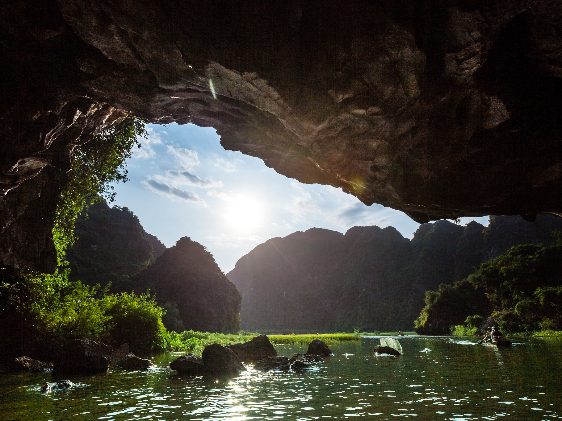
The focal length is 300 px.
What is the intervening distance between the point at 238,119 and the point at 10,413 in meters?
12.2

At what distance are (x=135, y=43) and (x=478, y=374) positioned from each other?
15504 mm

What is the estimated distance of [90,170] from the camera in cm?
1670

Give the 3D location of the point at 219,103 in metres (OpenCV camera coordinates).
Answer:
(-2.66, -4.64, 12.96)

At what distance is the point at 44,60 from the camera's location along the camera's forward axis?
1007 centimetres

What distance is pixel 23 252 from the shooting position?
44.3ft

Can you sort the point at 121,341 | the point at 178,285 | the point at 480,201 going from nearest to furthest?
the point at 480,201 → the point at 121,341 → the point at 178,285

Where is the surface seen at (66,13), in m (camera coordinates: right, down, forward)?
(-6.35, -5.82, 8.69)

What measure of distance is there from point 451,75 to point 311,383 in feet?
34.3

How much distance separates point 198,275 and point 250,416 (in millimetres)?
72213

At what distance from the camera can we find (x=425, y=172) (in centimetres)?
1281

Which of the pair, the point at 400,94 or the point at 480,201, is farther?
the point at 480,201

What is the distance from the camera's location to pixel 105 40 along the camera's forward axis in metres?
9.47

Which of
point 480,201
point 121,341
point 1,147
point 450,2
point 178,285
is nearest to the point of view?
point 450,2

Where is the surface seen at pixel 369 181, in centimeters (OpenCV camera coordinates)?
(414, -138, 1446)

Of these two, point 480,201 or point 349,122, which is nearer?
point 349,122

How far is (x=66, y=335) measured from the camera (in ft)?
52.8

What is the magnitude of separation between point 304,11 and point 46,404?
39.7 feet

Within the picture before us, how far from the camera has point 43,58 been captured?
10.0 metres

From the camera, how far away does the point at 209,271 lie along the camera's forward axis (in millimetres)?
77674

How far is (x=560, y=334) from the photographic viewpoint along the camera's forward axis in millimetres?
30623

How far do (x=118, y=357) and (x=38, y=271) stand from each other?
21.3ft

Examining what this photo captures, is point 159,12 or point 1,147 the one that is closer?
point 159,12
